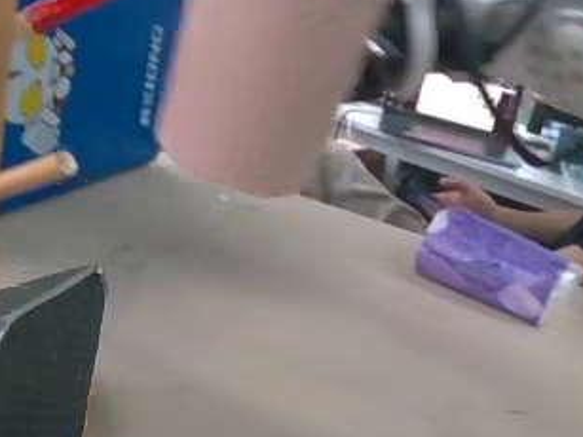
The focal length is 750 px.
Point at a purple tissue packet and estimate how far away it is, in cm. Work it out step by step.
Position in the image: (483, 261)
Endpoints: (425, 233), (556, 295)
Size in the image = sqrt((556 - 425)^2 + (295 - 233)^2) = 145 px
Physical size: about 12.4 cm
Distance from the camera = focal length * physical size / size in the image = 750 * 12.4 / 145 = 64.1 cm
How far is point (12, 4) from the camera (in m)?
0.237
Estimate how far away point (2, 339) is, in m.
0.069
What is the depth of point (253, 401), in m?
0.399
